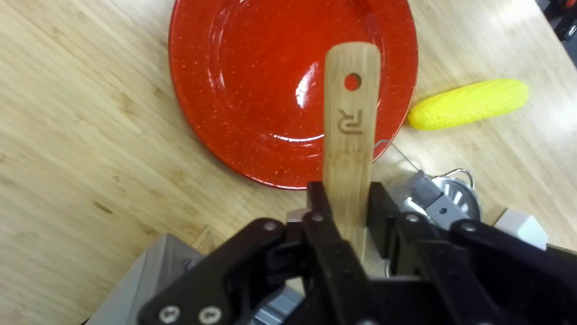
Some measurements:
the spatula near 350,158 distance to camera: 15.5 cm.
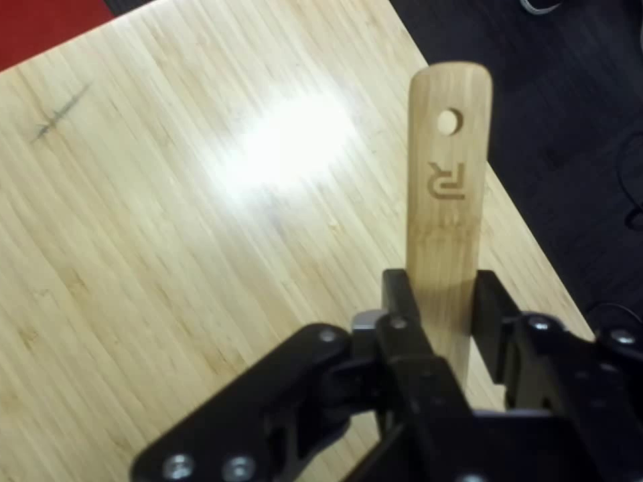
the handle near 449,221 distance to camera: 15.1 cm.
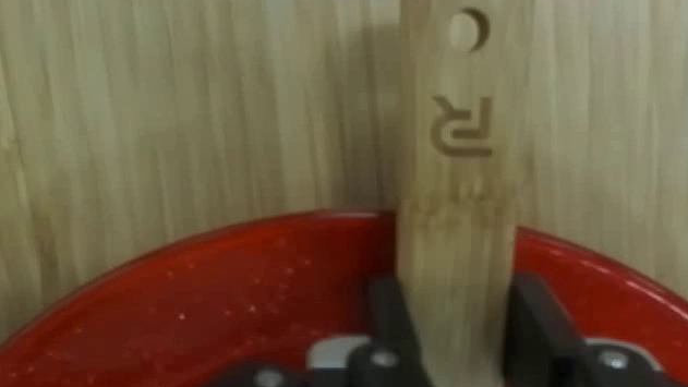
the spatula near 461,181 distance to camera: 15.5 cm.
